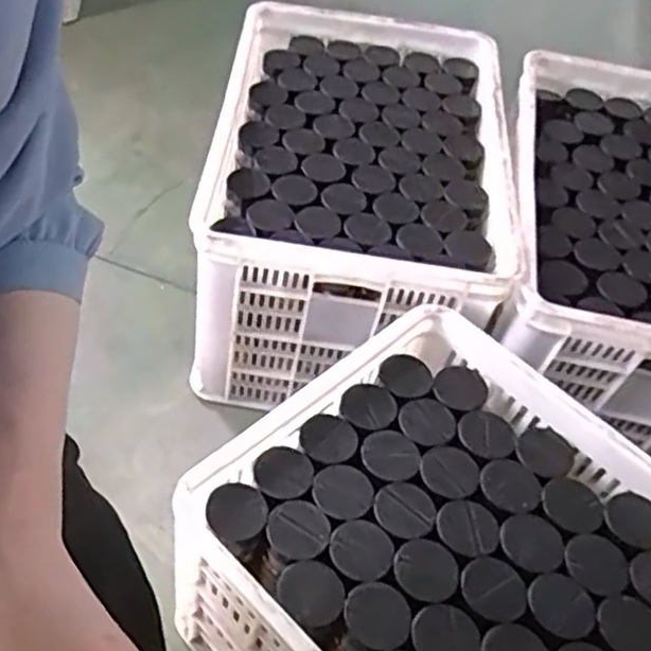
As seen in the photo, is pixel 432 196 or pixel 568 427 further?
pixel 432 196

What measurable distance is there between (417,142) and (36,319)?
2.903ft

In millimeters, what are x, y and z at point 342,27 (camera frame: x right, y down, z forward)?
(25, -506, 1305)

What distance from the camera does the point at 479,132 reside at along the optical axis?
1.231 meters

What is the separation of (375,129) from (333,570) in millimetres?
718

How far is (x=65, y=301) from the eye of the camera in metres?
0.404

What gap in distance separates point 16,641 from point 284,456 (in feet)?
1.691

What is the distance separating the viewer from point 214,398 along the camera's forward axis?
1.170 metres

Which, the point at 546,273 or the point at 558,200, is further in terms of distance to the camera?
the point at 558,200

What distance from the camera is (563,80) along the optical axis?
4.283ft

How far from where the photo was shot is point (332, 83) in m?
1.250

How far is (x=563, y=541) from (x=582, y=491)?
0.074 m

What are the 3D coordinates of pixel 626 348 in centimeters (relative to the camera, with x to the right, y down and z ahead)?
(36.3, 3.0, 95.3)

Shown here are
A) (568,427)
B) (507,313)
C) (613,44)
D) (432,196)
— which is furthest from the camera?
(613,44)

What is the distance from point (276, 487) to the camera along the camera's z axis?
2.470ft

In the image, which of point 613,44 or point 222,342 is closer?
point 222,342

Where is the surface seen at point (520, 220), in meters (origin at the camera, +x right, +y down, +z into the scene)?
(0.252, -0.137, 1.024)

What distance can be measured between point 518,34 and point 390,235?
4.165 ft

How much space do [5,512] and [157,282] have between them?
41.56 inches

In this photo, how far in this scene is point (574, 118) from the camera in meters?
1.285

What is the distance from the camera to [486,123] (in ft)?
4.002

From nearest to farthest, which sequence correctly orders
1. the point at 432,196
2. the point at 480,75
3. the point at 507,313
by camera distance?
1. the point at 507,313
2. the point at 432,196
3. the point at 480,75

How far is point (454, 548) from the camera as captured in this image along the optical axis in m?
0.748
